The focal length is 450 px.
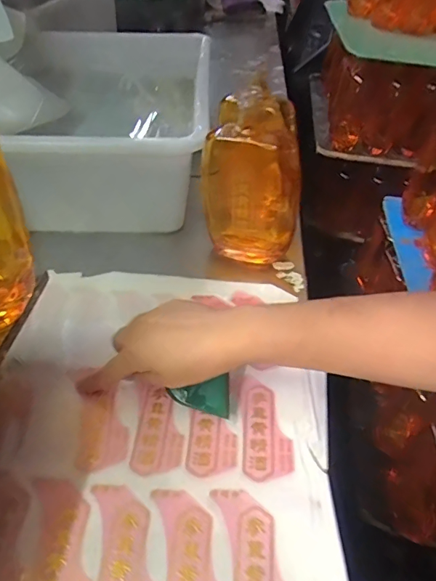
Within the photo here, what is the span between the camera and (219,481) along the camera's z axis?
0.35 meters

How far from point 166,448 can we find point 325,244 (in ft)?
3.04

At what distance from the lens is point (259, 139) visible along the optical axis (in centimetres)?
47.6

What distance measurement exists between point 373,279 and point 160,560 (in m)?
0.79

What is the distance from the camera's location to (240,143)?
46.5 cm

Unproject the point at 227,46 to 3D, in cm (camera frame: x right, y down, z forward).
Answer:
(3.2, -86.8, 158.8)

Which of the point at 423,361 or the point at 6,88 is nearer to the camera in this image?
the point at 423,361

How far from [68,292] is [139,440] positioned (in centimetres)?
21.0

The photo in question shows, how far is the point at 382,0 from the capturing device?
1.02 m

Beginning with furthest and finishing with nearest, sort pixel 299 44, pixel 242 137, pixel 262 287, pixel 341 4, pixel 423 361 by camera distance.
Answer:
pixel 299 44 > pixel 341 4 > pixel 262 287 > pixel 242 137 > pixel 423 361

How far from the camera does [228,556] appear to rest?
12.49 inches

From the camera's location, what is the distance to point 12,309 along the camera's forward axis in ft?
1.05

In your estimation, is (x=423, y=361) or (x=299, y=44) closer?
(x=423, y=361)

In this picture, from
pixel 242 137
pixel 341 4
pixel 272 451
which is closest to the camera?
pixel 272 451

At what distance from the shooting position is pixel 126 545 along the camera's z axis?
32.5 cm

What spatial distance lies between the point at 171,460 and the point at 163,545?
0.203 feet

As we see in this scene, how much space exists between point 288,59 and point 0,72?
52.95 inches

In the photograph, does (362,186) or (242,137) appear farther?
(362,186)

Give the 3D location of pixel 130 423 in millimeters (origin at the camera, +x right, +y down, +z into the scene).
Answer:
(-77, 117, 391)

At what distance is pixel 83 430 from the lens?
0.39 m

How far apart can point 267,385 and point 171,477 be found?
12.0 cm

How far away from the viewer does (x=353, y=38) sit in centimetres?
103.7

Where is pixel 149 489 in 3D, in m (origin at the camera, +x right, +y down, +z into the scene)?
(-0.054, 0.156, 0.351)
